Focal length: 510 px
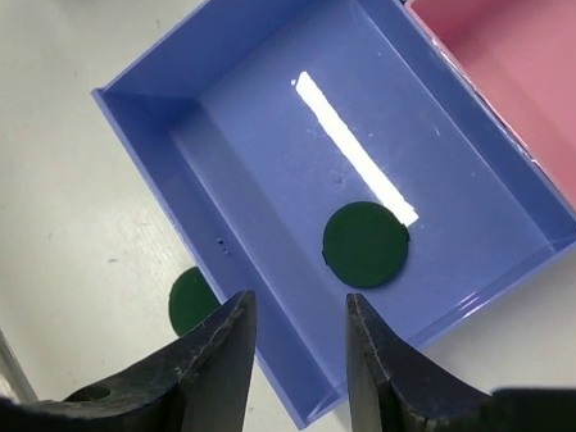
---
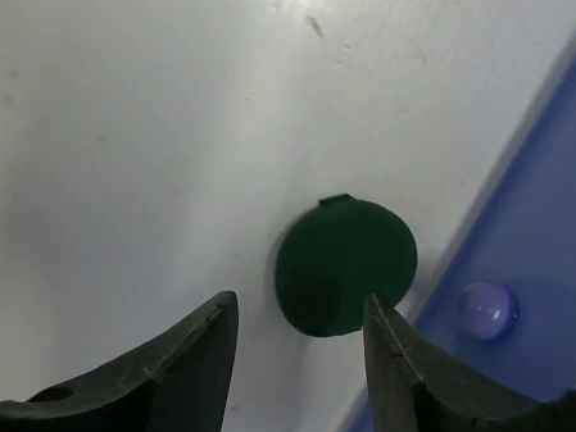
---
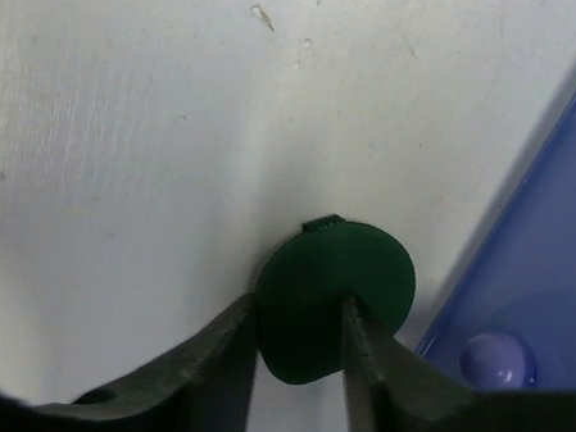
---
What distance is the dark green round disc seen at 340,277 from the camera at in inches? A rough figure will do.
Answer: 6
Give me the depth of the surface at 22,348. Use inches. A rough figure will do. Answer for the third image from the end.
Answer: 15
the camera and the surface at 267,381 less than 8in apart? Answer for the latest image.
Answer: yes
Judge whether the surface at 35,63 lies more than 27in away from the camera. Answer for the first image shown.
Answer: no
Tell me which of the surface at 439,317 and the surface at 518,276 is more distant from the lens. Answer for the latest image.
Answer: surface at 439,317
